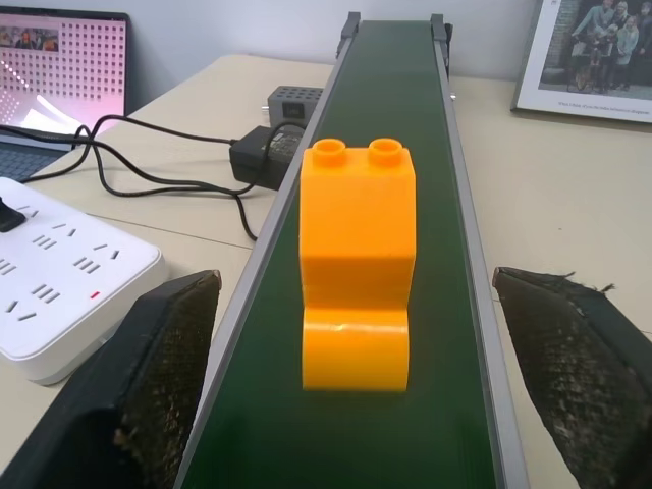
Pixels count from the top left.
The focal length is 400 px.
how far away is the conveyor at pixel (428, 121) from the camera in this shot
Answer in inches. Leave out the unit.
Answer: 10.9
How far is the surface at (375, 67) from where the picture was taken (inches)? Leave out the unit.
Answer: 14.8
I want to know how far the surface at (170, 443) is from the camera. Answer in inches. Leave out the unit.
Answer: 2.7
